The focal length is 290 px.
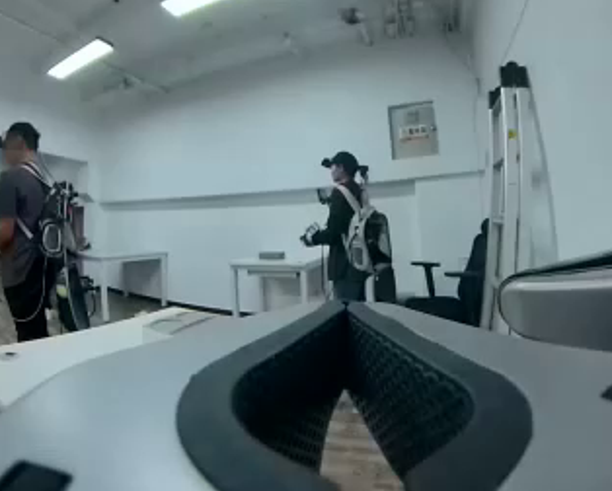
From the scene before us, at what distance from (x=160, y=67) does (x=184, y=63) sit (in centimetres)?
44.9

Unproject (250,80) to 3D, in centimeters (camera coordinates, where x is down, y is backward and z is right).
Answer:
(-196.0, -318.9, -73.0)

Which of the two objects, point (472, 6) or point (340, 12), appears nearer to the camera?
point (472, 6)

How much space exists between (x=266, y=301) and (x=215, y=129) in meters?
2.167

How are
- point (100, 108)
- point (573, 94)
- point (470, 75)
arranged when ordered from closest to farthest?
point (573, 94)
point (470, 75)
point (100, 108)

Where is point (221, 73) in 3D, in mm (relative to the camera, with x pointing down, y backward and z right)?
(-2169, -3337, -1172)

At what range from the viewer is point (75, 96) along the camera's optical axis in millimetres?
3736

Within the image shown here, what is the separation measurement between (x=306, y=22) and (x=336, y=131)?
1.233m

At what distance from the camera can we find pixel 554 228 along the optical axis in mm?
1295

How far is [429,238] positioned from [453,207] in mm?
376

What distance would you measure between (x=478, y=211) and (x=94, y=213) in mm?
5507

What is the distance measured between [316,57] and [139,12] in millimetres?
2117

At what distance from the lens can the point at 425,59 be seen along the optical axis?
2432mm

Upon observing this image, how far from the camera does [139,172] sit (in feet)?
13.154

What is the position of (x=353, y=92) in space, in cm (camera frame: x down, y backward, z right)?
(-159.0, -275.9, 48.7)

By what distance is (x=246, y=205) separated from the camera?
3453 millimetres

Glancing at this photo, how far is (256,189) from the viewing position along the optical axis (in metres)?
3.318

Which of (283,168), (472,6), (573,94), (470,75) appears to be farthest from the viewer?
(283,168)

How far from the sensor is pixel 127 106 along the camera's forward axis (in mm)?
4050

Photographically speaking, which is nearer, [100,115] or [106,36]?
[106,36]

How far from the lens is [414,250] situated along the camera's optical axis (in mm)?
2847

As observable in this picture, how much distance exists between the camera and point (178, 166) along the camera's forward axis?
3.718 meters

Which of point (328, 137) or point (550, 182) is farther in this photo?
point (328, 137)
